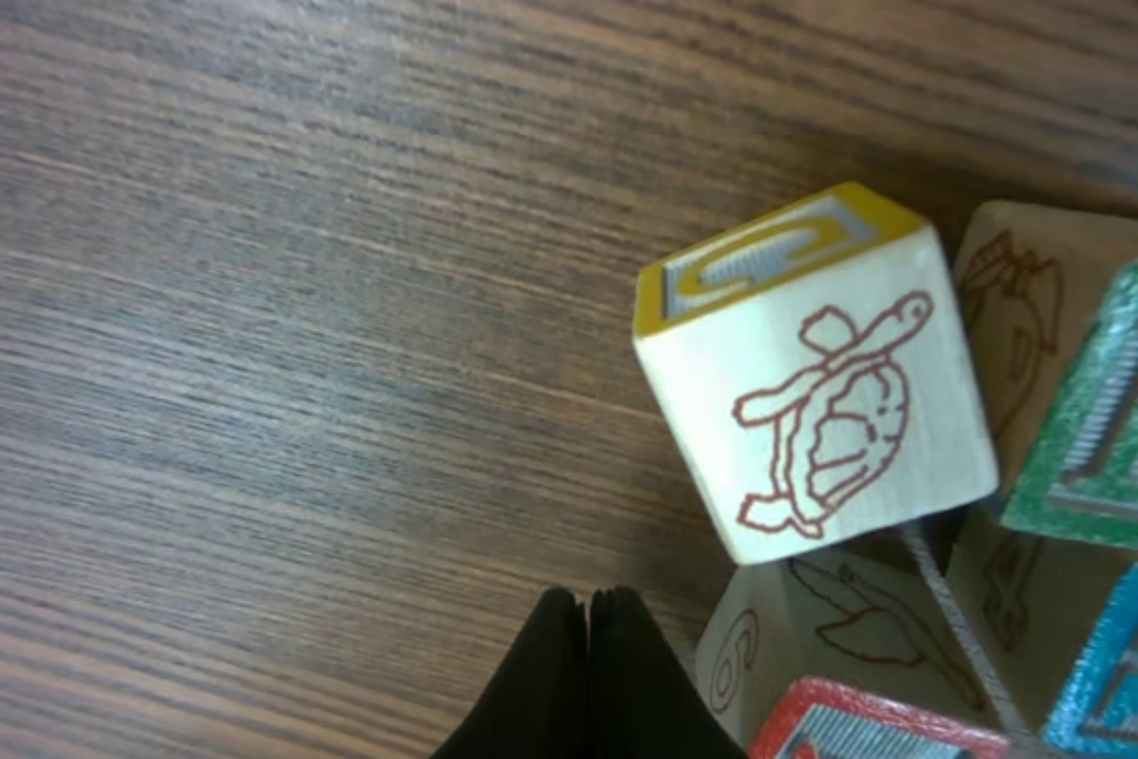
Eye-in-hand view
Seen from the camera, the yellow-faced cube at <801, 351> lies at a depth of sixty-six millimetres.
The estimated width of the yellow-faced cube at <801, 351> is twenty-nine millimetres.
